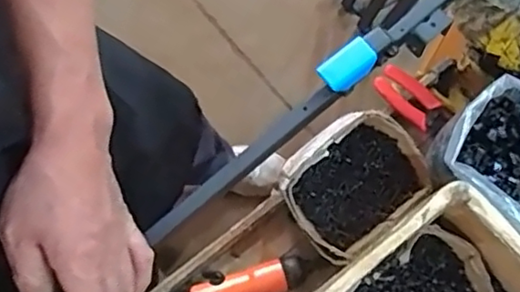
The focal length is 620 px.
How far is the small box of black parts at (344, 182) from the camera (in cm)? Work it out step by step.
Edges: (299, 227), (410, 135)
Actual size ≈ 17.7 cm
Size in the image = √((410 − 299)² + (227 − 135)²) = 144 px
Distance from the camera = focal length × actual size / size in the image = 620 × 17.7 / 144 = 76.2 cm
